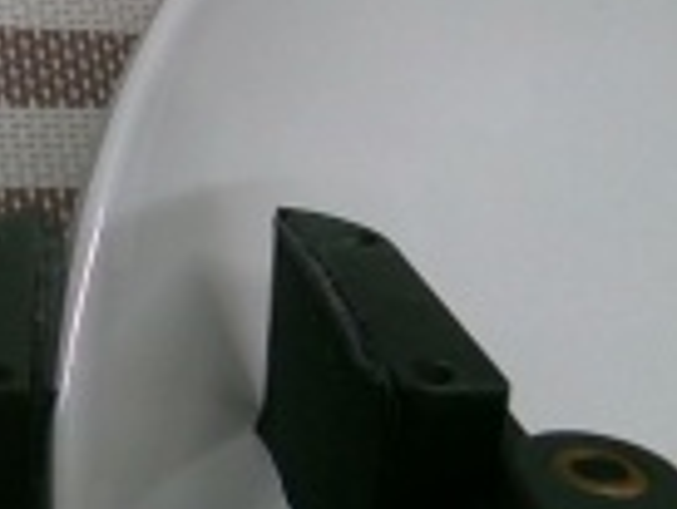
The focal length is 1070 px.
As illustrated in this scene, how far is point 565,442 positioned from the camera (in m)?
0.08

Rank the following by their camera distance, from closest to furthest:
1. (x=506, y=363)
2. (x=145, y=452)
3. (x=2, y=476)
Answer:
(x=2, y=476)
(x=145, y=452)
(x=506, y=363)

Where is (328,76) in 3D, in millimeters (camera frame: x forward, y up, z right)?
(131, 21, -2)

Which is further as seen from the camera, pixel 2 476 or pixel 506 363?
pixel 506 363

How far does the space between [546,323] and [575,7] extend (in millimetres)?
47

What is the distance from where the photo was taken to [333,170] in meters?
0.13

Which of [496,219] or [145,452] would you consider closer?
[145,452]

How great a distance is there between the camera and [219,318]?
0.358ft

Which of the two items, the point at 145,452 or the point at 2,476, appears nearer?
the point at 2,476

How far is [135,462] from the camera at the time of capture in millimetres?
93

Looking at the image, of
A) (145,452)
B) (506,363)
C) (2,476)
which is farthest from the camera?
(506,363)

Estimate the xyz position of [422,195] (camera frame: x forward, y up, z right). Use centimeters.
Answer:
(14.4, 0.8, 1.0)

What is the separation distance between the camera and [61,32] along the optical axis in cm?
13.8

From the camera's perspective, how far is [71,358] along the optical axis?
0.287ft

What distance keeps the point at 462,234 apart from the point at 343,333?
0.07m

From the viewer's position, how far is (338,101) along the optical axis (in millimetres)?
133

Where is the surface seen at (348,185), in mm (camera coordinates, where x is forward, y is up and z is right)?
(134, 8, 1)

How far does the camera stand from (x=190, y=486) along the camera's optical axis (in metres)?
0.10

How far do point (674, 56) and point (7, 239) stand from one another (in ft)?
0.40

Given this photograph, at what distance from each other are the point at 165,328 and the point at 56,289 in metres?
0.01

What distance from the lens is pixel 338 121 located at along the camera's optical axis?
133 mm

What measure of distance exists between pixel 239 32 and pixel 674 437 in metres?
0.09

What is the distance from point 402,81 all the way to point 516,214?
0.03 metres
